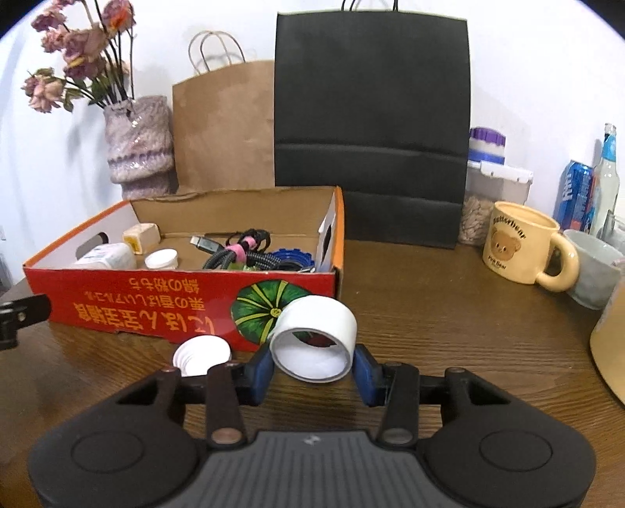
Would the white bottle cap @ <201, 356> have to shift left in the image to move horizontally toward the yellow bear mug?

No

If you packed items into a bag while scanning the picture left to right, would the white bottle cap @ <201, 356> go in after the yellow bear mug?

No

